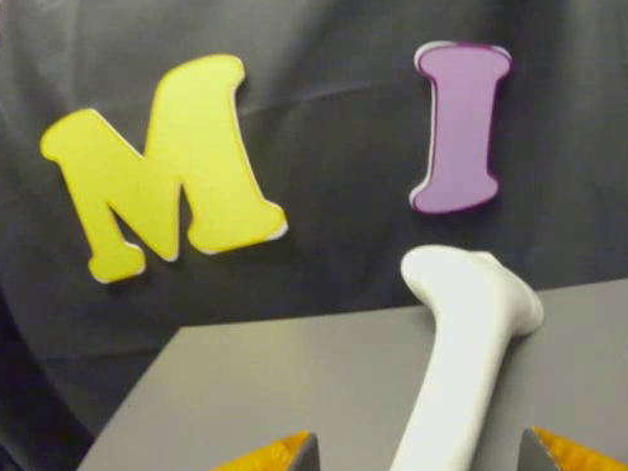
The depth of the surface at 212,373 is 297 mm.
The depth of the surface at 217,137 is 543 mm.
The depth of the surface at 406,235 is 620 mm.
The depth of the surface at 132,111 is 529 mm.
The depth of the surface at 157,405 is 269 mm.
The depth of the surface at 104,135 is 532 mm.
